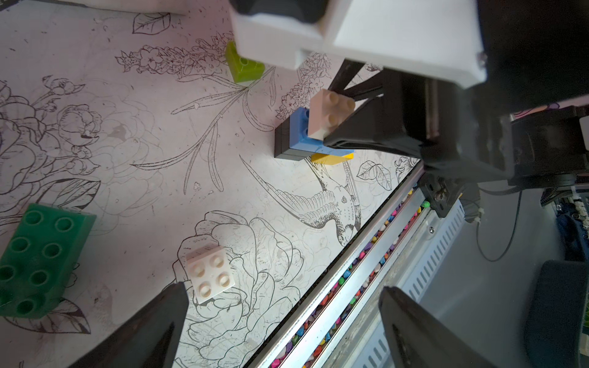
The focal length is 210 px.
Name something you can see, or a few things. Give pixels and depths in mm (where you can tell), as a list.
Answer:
- yellow leg (332,157)
- black leg (282,143): 212 mm
- blue body brick (299,131): 182 mm
- dark green long brick (39,258)
- loose white brick (210,275): 171 mm
- white neck brick (332,111): 158 mm

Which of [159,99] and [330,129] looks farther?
[159,99]

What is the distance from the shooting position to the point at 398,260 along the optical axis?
0.924ft

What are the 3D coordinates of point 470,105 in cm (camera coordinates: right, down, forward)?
(7.2, -2.7, 7.9)

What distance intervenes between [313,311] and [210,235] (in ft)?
0.461

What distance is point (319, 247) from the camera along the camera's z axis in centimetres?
24.0

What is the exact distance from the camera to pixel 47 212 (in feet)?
0.448

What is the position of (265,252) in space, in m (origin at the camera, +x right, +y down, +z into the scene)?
(-0.021, 0.069, 0.214)

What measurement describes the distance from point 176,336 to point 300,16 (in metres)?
0.121

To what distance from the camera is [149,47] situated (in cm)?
19.3

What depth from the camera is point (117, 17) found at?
0.608 feet

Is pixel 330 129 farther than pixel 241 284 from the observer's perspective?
No

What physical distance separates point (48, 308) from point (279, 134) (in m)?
0.213

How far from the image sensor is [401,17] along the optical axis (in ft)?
0.203

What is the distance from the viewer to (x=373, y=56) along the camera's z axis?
67mm

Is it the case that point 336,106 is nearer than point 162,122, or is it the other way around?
point 336,106

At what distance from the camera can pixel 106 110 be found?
174 mm

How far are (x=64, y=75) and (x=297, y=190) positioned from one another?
0.731 feet
